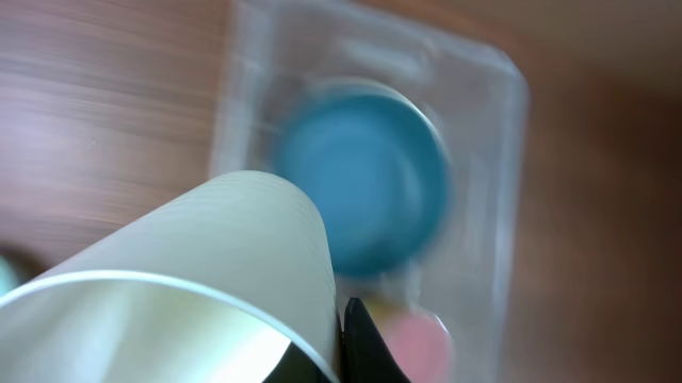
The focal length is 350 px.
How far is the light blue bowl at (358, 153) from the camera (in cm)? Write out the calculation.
Actual size ≈ 23.1 cm
Opposite edges: (319, 92), (417, 256)
Size in the image = √((417 − 319)² + (256 − 92)²) = 191 px
Depth = focal length × actual size / size in the image = 350 × 23.1 / 191 = 42.3 cm
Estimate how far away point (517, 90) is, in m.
0.53
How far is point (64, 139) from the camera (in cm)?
34.7
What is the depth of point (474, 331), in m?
0.48
